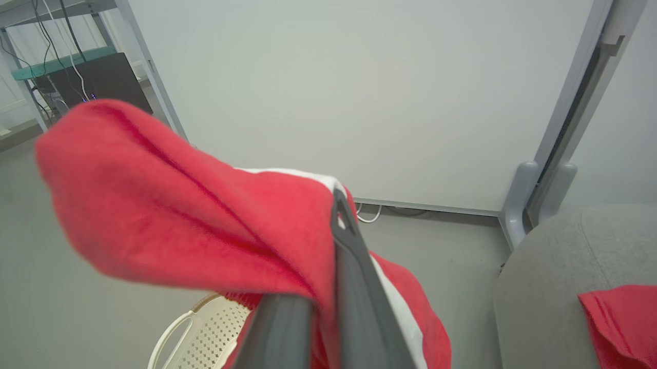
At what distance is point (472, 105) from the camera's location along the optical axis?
52.0 centimetres

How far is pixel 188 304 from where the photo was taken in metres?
0.619

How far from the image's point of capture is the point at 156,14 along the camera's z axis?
584 mm

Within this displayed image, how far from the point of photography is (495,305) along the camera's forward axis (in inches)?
16.76

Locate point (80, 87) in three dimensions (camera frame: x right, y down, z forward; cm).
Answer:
(-132.9, -51.5, 129.0)

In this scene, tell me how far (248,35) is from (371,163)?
1.394 ft

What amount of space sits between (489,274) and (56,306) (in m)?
1.161

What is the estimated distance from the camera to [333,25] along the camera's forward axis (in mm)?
500

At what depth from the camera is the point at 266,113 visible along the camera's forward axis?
668 mm

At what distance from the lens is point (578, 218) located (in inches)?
12.34

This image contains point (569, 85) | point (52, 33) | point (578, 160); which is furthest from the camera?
point (52, 33)

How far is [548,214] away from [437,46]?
50.8cm

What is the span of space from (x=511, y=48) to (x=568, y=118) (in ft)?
0.642

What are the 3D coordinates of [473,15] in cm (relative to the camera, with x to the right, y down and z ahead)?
(26.1, -29.6, 42.9)

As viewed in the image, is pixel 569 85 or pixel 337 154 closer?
pixel 569 85

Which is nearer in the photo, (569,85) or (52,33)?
(569,85)

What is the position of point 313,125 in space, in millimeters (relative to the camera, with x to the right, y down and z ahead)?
(-34, -149, 653)

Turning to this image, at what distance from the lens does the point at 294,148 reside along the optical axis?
2.346 ft

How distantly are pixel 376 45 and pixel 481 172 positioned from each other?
390 mm

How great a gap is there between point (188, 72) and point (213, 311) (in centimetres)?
59.4

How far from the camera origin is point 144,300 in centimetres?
64.3

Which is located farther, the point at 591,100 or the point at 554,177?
the point at 554,177

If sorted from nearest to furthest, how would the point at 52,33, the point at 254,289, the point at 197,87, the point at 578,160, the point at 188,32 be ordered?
the point at 254,289 < the point at 578,160 < the point at 188,32 < the point at 197,87 < the point at 52,33
